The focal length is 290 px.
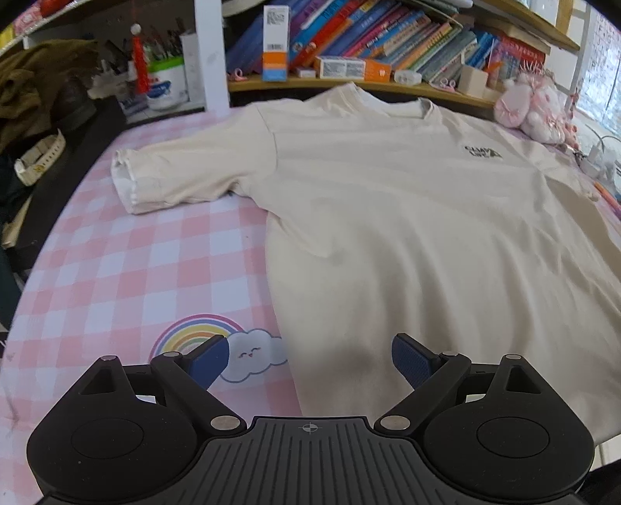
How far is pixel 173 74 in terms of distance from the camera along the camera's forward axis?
39.9 cm

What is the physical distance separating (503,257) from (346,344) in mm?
168

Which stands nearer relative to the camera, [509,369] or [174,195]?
[509,369]

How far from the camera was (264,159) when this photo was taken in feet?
0.975

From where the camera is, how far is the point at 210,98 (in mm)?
407

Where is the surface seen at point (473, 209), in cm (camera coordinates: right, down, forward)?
(16.6, -6.0, 26.1)

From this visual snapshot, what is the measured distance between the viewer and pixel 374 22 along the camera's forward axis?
0.407 m

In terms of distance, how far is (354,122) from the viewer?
0.379m

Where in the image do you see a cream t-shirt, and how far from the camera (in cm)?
(408, 217), 24.3 cm

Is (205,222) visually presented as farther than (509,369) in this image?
Yes

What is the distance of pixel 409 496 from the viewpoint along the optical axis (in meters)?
0.037

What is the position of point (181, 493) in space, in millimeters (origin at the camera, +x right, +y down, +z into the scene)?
(-23, 40, 36)

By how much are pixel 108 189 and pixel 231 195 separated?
165mm

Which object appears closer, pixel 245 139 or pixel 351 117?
pixel 245 139

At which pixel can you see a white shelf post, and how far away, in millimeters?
(209,58), 354 millimeters

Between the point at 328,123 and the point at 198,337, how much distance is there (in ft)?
1.094

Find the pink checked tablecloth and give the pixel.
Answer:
(128,267)

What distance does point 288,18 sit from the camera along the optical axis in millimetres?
338

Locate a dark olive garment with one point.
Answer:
(37,83)

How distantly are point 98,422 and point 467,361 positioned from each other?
0.113m

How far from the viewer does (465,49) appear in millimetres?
453
